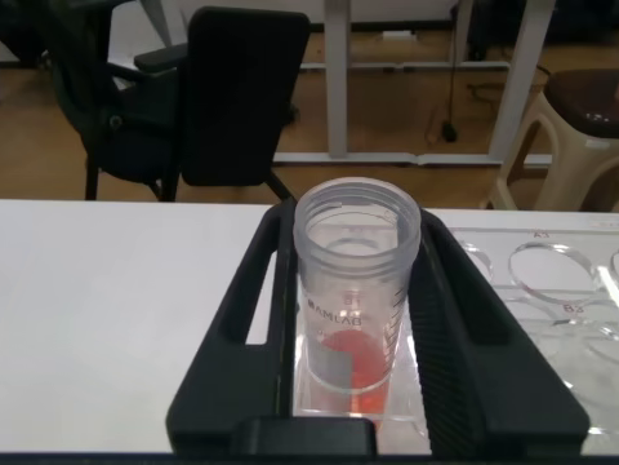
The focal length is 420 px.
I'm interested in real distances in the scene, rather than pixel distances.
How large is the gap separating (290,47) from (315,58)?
1.834 m

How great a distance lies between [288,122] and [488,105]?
36.29 inches

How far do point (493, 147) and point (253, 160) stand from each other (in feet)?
3.330

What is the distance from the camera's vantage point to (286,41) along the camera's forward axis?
0.785 meters

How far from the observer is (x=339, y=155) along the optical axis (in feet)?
5.180

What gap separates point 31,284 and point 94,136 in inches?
25.12

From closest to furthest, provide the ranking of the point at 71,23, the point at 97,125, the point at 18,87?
1. the point at 71,23
2. the point at 97,125
3. the point at 18,87

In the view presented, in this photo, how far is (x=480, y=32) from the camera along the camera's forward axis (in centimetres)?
222.6

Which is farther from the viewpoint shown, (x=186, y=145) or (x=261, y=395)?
(x=186, y=145)

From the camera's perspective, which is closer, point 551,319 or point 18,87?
point 551,319

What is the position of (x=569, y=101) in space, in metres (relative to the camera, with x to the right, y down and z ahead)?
(0.579, -0.291, 0.915)

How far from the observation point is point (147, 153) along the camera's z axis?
33.05 inches

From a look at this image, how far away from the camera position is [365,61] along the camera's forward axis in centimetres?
238.7

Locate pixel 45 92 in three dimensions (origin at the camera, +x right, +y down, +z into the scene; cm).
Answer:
(-145.7, -77.4, 233.5)

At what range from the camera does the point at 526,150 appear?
1157 millimetres

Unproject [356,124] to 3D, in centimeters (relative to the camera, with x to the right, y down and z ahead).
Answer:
(21.0, -47.5, 185.2)

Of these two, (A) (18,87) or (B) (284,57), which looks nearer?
(B) (284,57)

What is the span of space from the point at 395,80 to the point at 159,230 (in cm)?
209.7

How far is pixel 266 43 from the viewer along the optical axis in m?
0.757

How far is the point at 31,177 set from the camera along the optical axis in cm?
170.4

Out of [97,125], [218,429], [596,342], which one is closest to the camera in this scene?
[218,429]

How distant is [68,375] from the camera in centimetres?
21.0

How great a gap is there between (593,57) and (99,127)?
2592 mm
